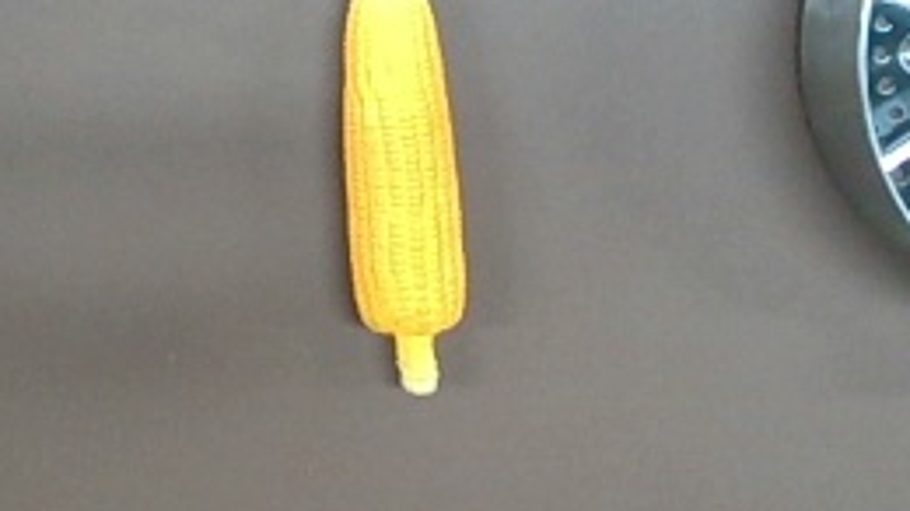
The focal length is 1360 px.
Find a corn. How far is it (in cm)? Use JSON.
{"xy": [404, 190], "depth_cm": 58.4}
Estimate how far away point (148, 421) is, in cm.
64.6
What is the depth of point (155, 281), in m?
0.64
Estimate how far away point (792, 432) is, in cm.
63.6
